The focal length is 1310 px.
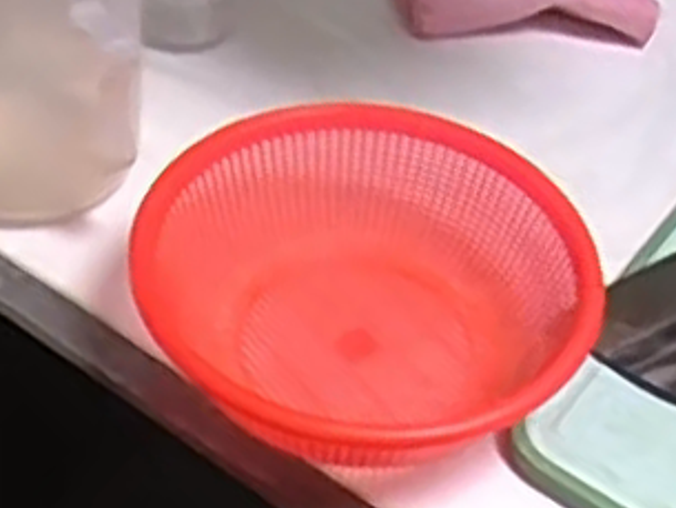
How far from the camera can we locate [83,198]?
0.575 meters

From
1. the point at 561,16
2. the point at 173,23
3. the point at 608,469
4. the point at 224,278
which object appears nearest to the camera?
the point at 608,469

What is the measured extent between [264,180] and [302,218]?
0.025 metres

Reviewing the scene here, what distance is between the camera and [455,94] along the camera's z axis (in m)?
0.691

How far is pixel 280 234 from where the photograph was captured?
1.951 ft

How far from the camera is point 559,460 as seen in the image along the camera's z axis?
50.9 centimetres

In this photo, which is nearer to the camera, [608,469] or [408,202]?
[608,469]

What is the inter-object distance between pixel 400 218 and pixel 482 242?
46mm

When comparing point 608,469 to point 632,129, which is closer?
point 608,469

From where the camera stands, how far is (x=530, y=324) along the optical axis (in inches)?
22.04

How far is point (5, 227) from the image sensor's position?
23.10 inches

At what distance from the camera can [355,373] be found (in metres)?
0.544

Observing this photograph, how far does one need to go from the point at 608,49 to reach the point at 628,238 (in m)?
0.138

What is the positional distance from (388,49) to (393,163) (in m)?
0.139

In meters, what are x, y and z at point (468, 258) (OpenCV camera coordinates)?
(0.059, 0.002, 0.590)

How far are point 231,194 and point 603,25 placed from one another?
0.282m

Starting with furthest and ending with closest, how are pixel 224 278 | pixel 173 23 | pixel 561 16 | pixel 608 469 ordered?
pixel 561 16 > pixel 173 23 > pixel 224 278 > pixel 608 469

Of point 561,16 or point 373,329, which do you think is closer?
point 373,329

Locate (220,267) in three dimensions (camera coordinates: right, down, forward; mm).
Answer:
(-50, 6, 564)

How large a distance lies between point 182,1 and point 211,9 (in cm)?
2.4

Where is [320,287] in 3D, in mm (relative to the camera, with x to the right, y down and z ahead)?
(-8, 15, 581)

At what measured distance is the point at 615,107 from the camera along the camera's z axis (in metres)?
0.708

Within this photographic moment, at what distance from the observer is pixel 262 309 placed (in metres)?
0.570
